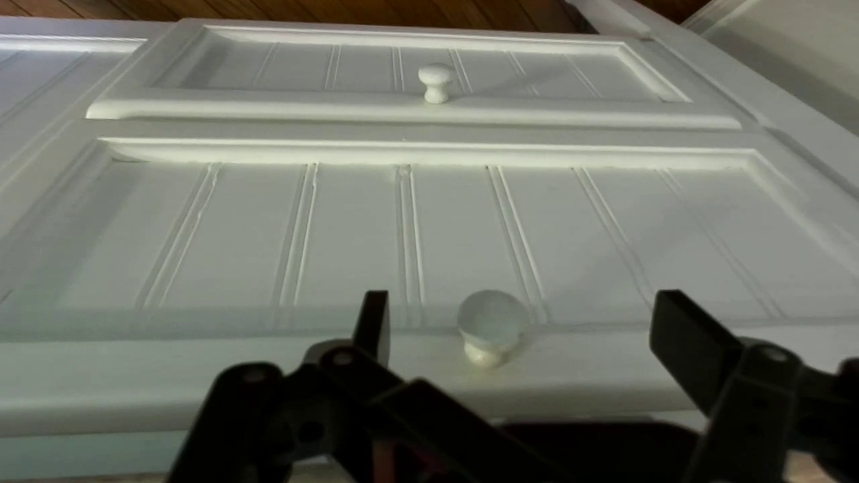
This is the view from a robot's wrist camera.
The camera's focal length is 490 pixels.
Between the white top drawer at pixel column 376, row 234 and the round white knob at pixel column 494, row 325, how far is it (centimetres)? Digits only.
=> 9.9
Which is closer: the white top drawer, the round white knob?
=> round white knob
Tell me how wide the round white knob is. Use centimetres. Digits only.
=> 2.8
